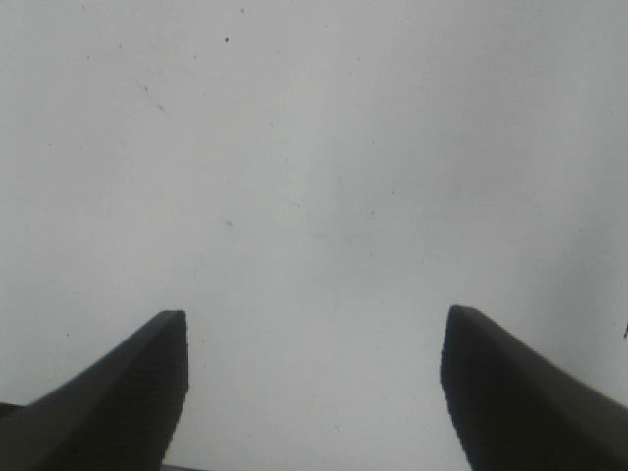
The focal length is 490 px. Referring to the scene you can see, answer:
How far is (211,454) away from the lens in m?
0.321

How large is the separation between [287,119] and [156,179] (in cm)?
8.9

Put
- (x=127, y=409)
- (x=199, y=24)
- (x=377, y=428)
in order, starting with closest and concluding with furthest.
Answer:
(x=127, y=409), (x=199, y=24), (x=377, y=428)

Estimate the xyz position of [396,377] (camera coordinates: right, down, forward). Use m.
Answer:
(0.054, 0.104, 0.321)

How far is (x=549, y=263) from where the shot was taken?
1.045ft

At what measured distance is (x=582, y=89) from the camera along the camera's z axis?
30.8 centimetres

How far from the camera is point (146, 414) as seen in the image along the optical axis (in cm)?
9.4

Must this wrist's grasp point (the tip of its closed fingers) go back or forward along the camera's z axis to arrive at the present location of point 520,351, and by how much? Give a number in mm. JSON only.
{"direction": "back", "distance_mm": 26}

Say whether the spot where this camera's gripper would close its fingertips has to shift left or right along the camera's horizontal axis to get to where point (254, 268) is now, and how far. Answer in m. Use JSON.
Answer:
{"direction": "left", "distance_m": 0.038}

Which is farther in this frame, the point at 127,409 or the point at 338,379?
the point at 338,379

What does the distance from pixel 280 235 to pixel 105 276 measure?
0.364 ft

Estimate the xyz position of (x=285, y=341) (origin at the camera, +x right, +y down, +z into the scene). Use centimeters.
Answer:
(-1.9, 8.0, 31.6)

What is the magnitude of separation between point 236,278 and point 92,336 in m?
0.097

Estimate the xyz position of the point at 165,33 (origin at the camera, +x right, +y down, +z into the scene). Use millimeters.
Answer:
(-89, -109, 295)

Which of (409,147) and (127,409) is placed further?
(409,147)

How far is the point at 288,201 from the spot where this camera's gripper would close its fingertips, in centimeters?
19.2

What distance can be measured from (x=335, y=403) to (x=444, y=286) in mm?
104

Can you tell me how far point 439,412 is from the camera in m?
0.325

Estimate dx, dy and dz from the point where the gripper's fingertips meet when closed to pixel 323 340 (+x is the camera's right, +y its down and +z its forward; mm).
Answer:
(6, 48, 196)

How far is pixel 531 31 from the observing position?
0.303m

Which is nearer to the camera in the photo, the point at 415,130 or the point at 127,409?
the point at 127,409

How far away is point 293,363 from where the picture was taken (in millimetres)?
317

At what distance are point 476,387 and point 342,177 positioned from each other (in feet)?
0.704

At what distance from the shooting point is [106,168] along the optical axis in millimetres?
301

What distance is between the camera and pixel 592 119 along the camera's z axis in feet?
1.019

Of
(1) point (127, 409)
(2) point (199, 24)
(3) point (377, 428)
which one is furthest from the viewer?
(3) point (377, 428)

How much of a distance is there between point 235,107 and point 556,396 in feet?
0.841
